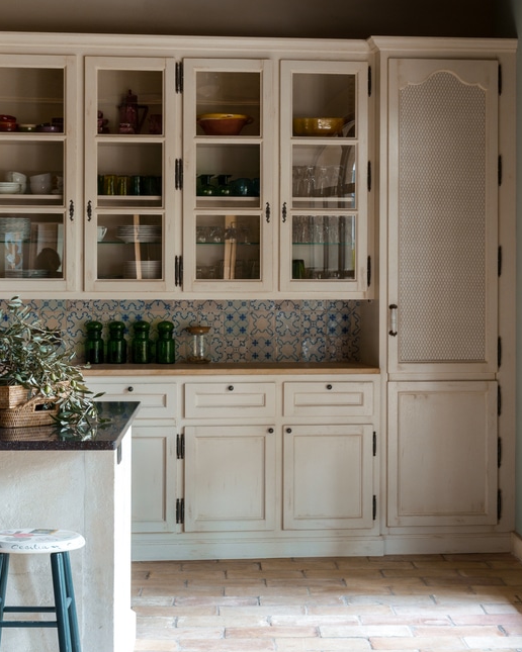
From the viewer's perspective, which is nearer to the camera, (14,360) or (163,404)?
(14,360)

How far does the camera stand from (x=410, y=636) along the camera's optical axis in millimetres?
3887

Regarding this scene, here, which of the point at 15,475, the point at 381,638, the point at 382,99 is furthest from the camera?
the point at 382,99

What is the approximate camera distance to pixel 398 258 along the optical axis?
16.4 ft

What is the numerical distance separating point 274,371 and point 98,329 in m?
1.04

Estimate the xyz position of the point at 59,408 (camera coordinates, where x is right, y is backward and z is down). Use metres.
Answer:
(-0.69, -3.40, 0.28)

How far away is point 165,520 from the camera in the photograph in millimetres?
5001

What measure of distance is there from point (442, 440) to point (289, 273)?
1.17 m

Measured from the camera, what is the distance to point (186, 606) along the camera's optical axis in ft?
14.1

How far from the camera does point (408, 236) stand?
501cm

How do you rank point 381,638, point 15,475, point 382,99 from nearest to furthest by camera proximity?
point 15,475
point 381,638
point 382,99

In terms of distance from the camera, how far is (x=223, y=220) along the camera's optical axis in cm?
510

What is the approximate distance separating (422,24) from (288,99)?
1.04m

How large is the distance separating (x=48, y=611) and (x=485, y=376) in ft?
8.98

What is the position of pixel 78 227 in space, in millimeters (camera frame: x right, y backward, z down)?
(-932, -5028, -502)

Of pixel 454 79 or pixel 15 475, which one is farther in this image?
pixel 454 79

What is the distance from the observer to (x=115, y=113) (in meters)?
5.08

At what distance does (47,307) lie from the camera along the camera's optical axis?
5459 mm

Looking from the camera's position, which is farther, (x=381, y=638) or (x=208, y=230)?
(x=208, y=230)

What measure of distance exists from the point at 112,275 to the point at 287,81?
53.3 inches

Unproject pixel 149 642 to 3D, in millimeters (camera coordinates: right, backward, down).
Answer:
(-434, -3850, 1233)

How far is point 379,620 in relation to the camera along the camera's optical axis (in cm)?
408

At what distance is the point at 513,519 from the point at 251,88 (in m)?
2.63
